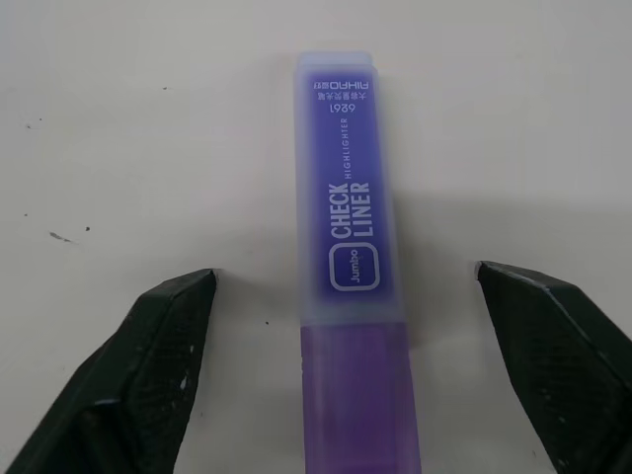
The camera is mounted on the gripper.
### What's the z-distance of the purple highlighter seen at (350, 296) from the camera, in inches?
3.4 in

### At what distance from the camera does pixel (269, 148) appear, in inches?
4.4 in

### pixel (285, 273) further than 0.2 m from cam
No

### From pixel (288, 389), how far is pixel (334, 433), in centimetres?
2.0 cm

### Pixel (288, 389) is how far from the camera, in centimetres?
9.7 cm

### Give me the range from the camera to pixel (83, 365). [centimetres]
6.2 cm

